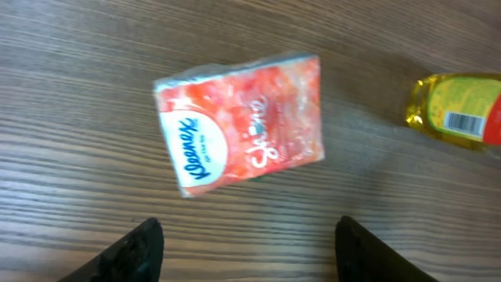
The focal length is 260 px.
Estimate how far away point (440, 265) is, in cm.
35.1
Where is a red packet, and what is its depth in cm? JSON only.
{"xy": [239, 110], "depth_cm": 10.8}
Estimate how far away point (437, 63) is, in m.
0.257
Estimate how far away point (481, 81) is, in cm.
20.3
